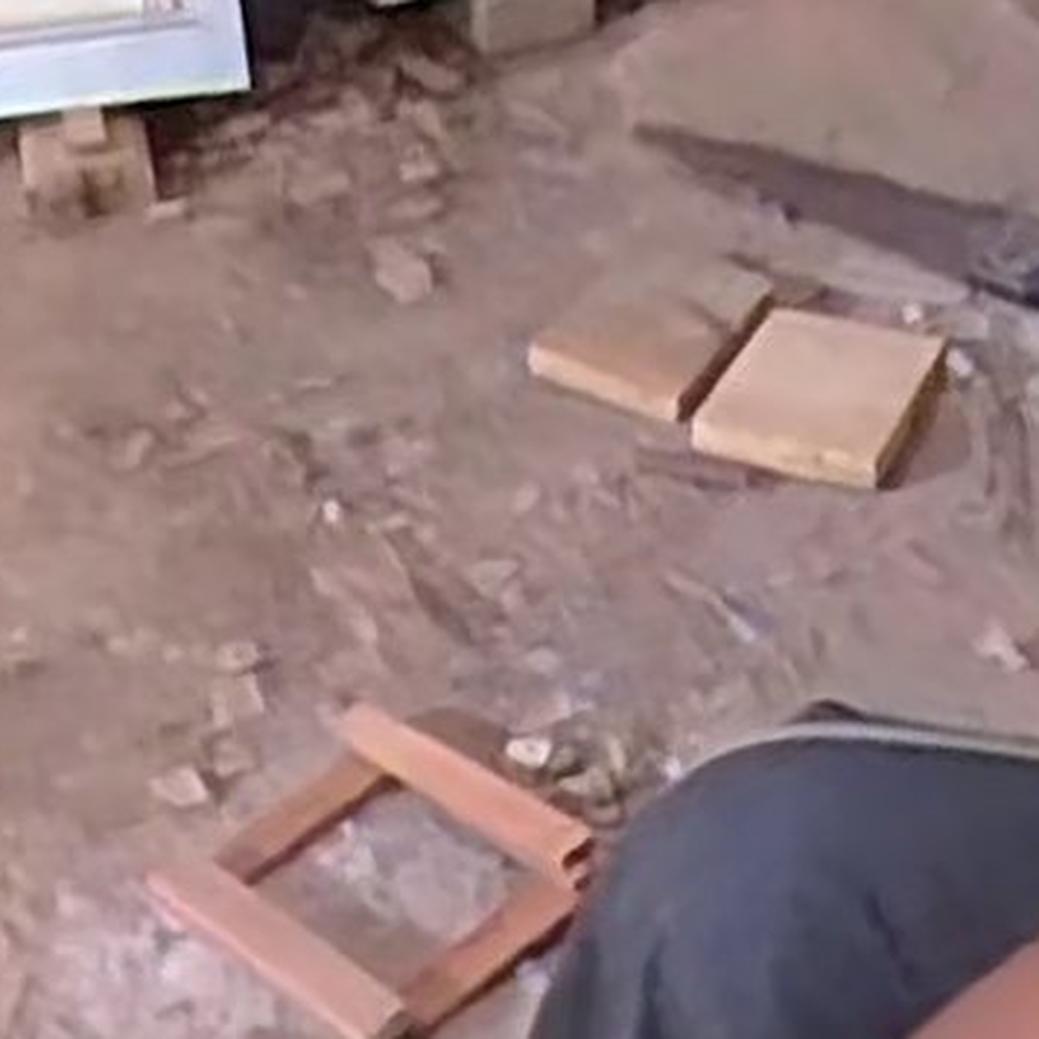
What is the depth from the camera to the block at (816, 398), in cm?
180.3
